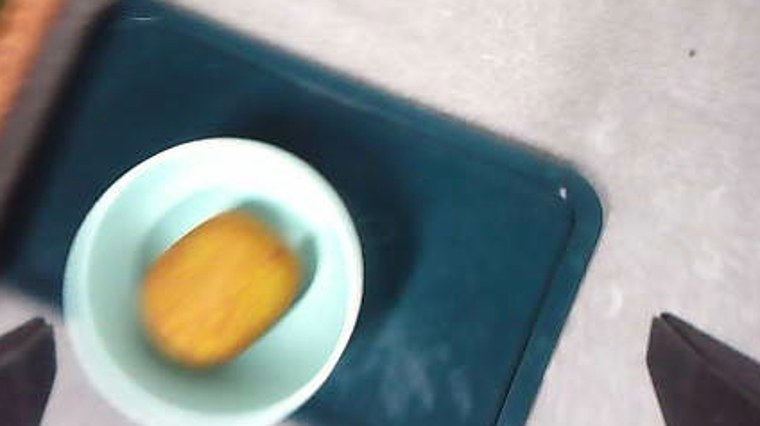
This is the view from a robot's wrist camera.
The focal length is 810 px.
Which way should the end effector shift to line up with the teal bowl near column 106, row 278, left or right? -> left
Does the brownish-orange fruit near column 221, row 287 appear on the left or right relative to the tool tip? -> left
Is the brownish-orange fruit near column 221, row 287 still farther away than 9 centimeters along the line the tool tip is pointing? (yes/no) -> yes
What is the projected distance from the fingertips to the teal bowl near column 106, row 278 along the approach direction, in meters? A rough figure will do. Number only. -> 0.20
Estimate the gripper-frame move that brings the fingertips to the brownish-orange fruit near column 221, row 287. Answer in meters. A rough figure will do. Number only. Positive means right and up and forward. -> (-0.06, -0.11, 0.20)
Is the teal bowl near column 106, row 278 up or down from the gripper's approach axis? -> down
